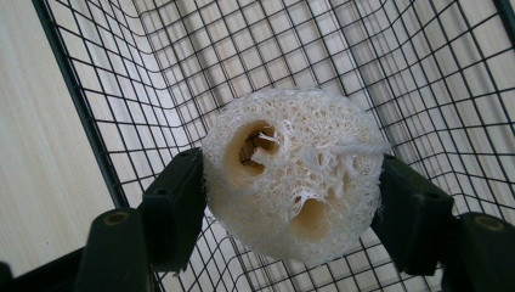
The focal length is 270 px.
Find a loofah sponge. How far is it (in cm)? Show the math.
Pixel: (294, 145)
Edge pixels: (204, 159), (377, 188)
Span in the image = sqrt((377 - 204)**2 + (188 - 159)**2) = 175 px
Actual span ~ 5.8 cm
Depth = focal length * actual span / span in the image = 270 * 5.8 / 175 = 8.9 cm
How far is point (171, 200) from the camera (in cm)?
6.8
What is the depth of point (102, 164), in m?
0.096
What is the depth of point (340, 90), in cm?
16.2
